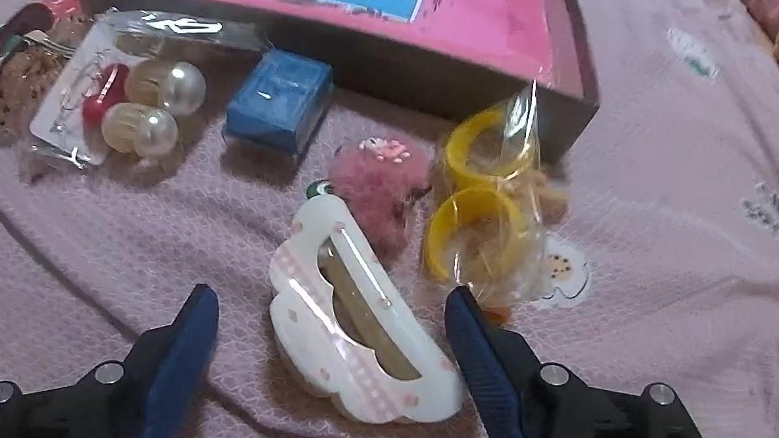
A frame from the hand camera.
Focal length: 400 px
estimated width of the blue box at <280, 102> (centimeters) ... 3.6
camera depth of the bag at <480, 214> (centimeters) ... 13.4
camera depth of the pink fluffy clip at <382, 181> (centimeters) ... 12.7
